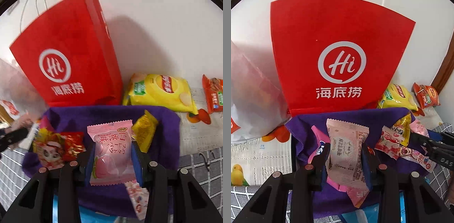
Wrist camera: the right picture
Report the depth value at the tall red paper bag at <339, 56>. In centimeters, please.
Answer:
About 16.4 cm.
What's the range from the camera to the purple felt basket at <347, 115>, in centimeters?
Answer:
Its depth is about 26.4 cm.
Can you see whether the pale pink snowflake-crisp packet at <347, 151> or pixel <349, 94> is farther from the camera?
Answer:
My answer is pixel <349, 94>.
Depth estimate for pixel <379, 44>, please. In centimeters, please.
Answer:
That's 15.2 cm.
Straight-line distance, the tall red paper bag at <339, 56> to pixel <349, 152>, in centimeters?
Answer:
Approximately 14.4 cm.
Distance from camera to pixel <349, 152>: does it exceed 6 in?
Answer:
nope
